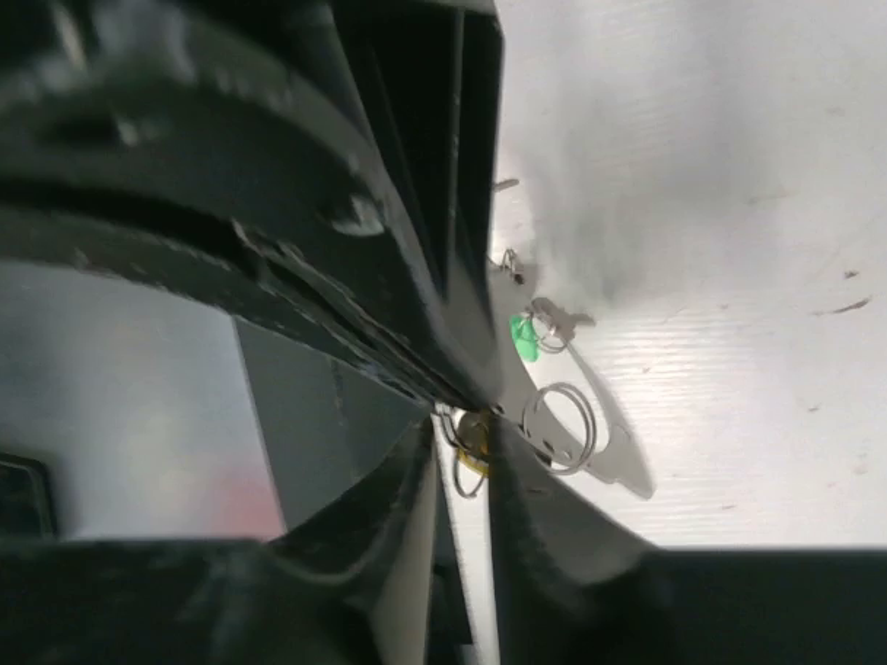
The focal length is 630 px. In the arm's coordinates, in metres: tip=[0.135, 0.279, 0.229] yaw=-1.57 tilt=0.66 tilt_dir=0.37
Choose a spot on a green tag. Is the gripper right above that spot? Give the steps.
Green tag: at (518, 324)
Where the gripper would land: (570, 288)
Error right in the image ≈ -0.029 m
Error up in the image ≈ -0.022 m
Image right, in the arm's axes = (cos(yaw), sin(yaw)) = (cos(-1.57), sin(-1.57)) = (0.001, -1.000)
Image up, in the arm's axes = (-sin(yaw), cos(yaw)) = (1.000, 0.001)
Move = error right × image right + error up × image up = -0.029 × (0.001, -1.000) + (-0.022) × (1.000, 0.001) = (-0.022, 0.029) m
New position = tip + move = (0.135, 0.279) + (-0.022, 0.029) = (0.113, 0.308) m
Length of the move = √((-0.022)² + 0.029²) = 0.036 m
Lined up (within 0.02 m)? 0.036 ≥ 0.02, so no
